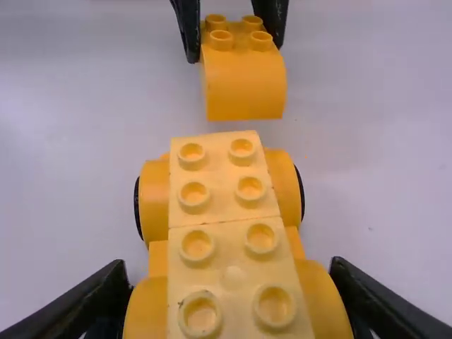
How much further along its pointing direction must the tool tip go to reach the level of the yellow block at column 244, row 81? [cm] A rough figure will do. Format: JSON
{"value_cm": 4}
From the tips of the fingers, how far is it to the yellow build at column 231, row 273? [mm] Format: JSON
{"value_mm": 29}
